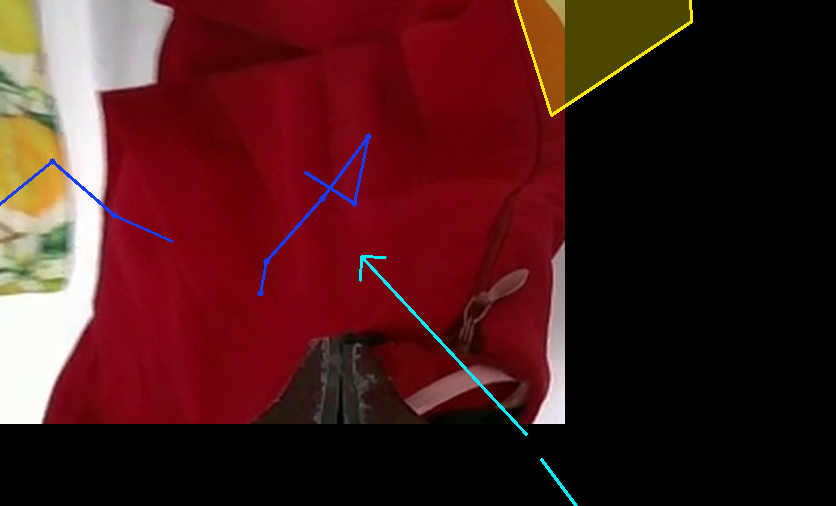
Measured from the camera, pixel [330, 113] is 36.8 centimeters away.
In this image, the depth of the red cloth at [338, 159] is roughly 36.3 centimeters.
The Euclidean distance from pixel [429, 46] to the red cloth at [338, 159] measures 6.7 centimeters.
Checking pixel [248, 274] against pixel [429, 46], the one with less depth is pixel [429, 46].
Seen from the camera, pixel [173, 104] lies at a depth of 41.1 centimeters.
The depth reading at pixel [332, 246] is 36.2 centimeters.
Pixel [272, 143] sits 38.6 centimeters from the camera.
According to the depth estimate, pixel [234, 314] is 39.6 centimeters from the camera.
